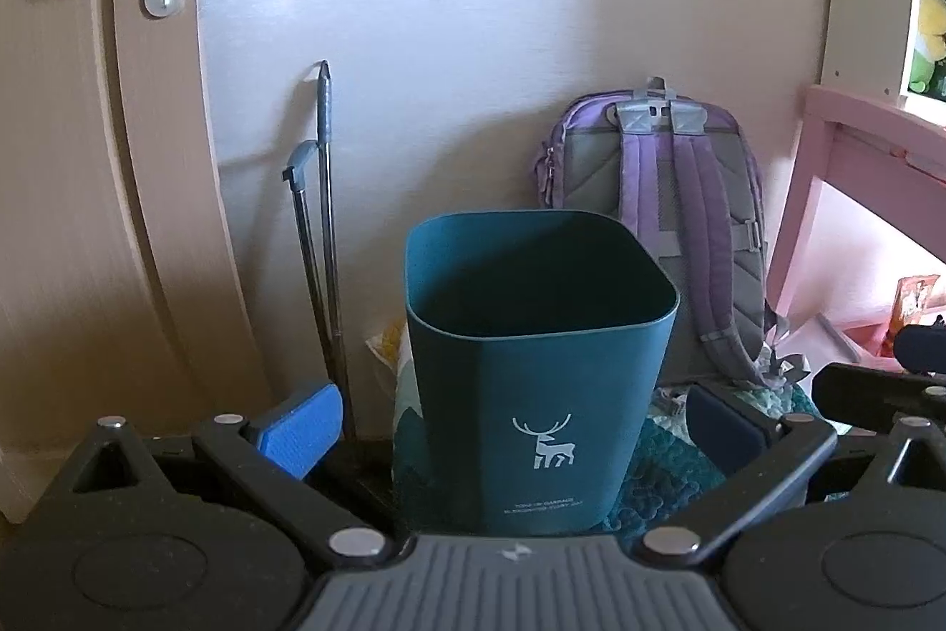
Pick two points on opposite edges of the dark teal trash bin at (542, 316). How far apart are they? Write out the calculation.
True span ≈ 19.5 cm
Edges: (416, 377), (659, 367)
Apparent span = √((659 - 416)² + (377 - 367)²) = 243 px
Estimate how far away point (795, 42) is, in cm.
77.5
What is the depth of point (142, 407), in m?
0.740
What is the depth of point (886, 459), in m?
0.072
